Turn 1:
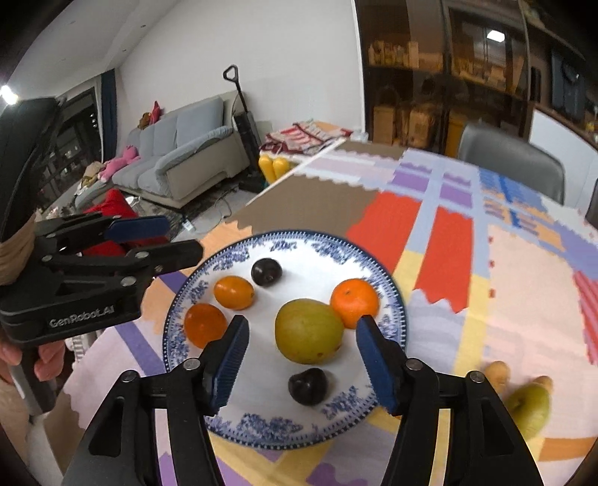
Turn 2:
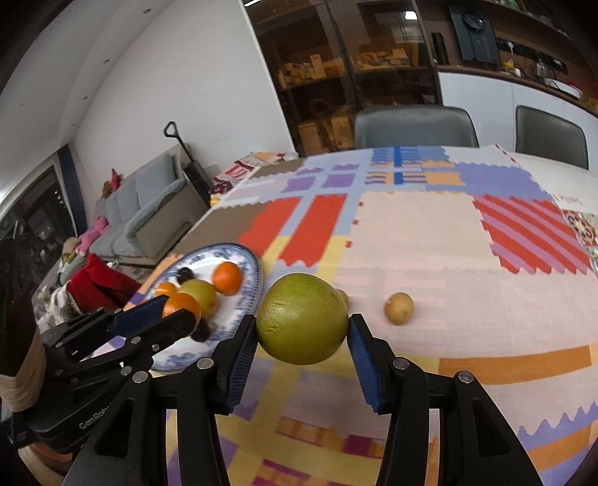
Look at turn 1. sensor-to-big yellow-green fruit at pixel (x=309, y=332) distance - 138mm
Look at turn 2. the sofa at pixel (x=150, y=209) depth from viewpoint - 1504mm
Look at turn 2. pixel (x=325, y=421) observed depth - 141mm
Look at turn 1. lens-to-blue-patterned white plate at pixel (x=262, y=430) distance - 122mm
